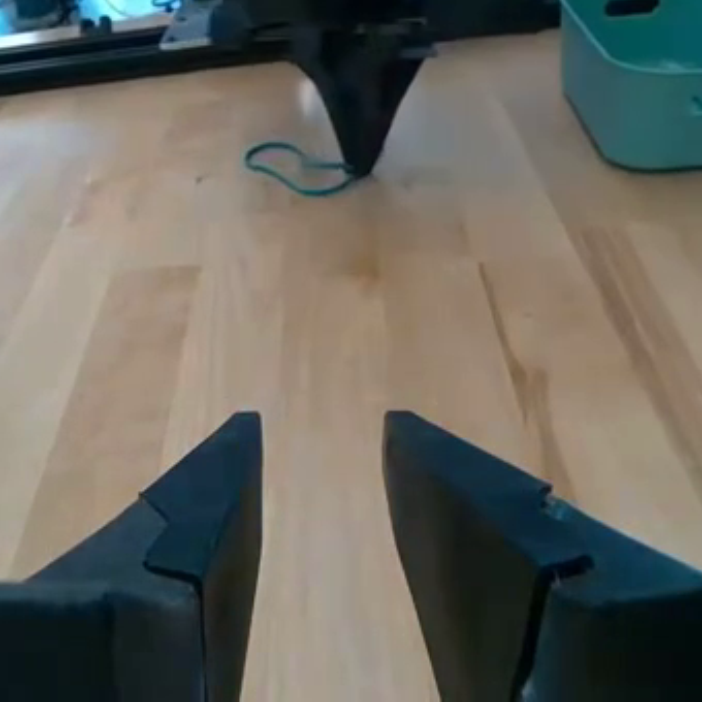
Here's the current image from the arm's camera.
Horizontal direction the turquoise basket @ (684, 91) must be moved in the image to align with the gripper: left.
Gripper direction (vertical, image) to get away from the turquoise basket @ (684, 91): down.
